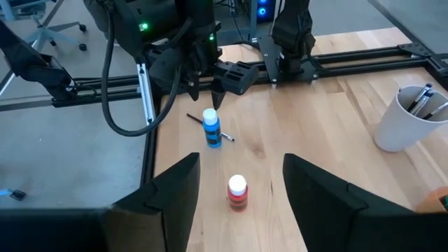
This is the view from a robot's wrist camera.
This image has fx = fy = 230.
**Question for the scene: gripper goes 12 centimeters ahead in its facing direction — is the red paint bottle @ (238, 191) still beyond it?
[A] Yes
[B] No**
A

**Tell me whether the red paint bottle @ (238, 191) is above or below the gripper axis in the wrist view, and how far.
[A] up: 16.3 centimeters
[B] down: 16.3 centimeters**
B

